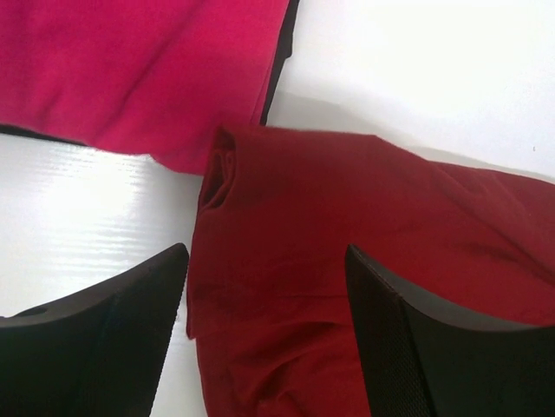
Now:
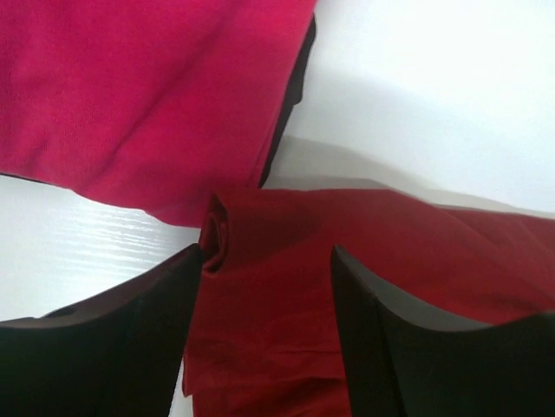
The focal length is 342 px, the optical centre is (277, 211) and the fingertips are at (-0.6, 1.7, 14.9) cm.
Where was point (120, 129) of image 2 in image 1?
[130, 75]
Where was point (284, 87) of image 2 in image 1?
[277, 35]
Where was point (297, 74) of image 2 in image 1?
[286, 30]
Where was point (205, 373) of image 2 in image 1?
[208, 317]
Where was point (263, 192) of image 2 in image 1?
[265, 129]
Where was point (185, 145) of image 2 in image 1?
[190, 90]
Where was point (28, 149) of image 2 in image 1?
[42, 100]
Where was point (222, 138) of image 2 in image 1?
[224, 82]
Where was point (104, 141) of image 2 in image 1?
[115, 87]
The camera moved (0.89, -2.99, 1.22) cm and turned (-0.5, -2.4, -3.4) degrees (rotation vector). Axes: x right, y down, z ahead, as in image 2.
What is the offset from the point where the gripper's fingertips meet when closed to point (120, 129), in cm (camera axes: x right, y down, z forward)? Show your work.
In image 1: (130, 75)
Lens distortion: small
Corrected for the turn = (130, 75) rotated by (0.5, 2.4, 3.4) degrees = (154, 66)
Disparity in y = 66 − 129 = -63 px
Pixels from centre = 66 − 211 = -145 px
Depth = (focal length × move down − pixels from centre × move ahead) / disparity = (342 × (-2.99) − (-145) × 1.22) / (-63) = (-1022.58 − (-176.9)) / (-63) = -845.68 / (-63) = 13.4 cm
Right of the camera = (x − centre x) × depth / focal length = (120 − 277) × 13.4 / 342 = -6.2 cm
Down from the camera = (y − centre y) × depth / focal length = (129 − 211) × 13.4 / 342 = -3.2 cm
From the fingertips = (right, down, depth) − fingertips = (-6.2, -3.2, 13.4) − (-0.6, 1.7, 14.9) = (-5.6, -4.9, -1.5) cm
Between the fingers? no
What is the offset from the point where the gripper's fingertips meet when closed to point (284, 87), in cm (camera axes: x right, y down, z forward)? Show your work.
In image 1: (277, 35)
Lens distortion: small
Corrected for the turn = (277, 35) rotated by (0.5, 2.4, 3.4) degrees = (302, 32)
Disparity in y = 32 − 87 = -55 px
Pixels from centre = 32 − 211 = -179 px
Depth = (focal length × move down − pixels from centre × move ahead) / disparity = (342 × (-2.99) − (-179) × 1.22) / (-55) = (-1022.58 − (-218.38)) / (-55) = -804.2 / (-55) = 14.6 cm
Right of the camera = (x − centre x) × depth / focal length = (284 − 277) × 14.6 / 342 = 0.3 cm
Down from the camera = (y − centre y) × depth / focal length = (87 − 211) × 14.6 / 342 = -5.3 cm
From the fingertips = (right, down, depth) − fingertips = (0.3, -5.3, 14.6) − (-0.6, 1.7, 14.9) = (0.9, -7.0, -0.3) cm
Between the fingers? no
